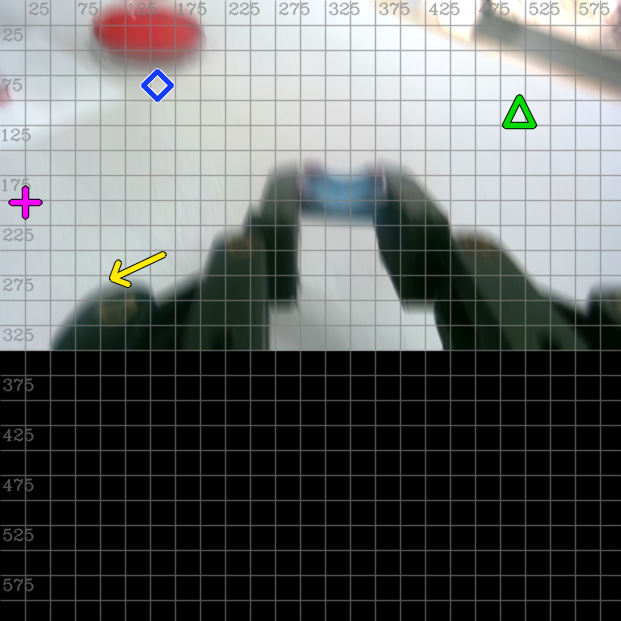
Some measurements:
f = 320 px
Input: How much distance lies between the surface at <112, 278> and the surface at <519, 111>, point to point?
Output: 31.8 cm
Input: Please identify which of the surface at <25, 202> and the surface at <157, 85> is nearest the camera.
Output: The surface at <25, 202>
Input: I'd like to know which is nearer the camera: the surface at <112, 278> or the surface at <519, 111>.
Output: The surface at <112, 278>
